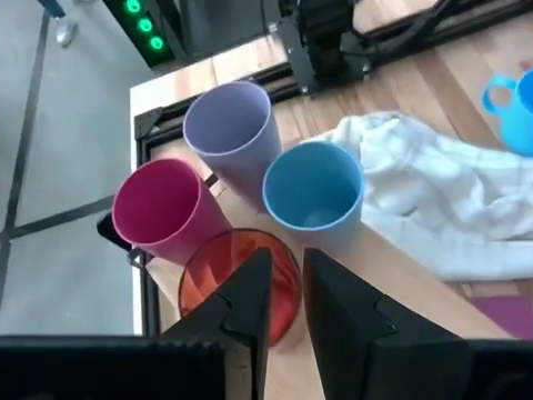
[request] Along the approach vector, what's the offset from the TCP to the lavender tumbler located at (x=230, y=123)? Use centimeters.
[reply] 23 cm.
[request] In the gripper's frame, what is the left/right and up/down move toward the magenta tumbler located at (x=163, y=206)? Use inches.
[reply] 4 in left, 2 in down.
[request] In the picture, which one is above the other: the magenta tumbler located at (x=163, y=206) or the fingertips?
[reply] The magenta tumbler located at (x=163, y=206).
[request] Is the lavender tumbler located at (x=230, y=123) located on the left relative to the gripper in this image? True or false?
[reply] True.
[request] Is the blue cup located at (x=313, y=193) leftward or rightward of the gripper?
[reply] Right.
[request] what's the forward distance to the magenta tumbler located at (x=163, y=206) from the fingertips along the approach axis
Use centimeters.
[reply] 20 cm.
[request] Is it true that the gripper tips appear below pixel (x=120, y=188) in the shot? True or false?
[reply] True.
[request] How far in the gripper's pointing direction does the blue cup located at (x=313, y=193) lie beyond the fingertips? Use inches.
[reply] 9 in.
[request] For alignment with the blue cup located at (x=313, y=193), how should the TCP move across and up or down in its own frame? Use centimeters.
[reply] 4 cm right, 5 cm down.
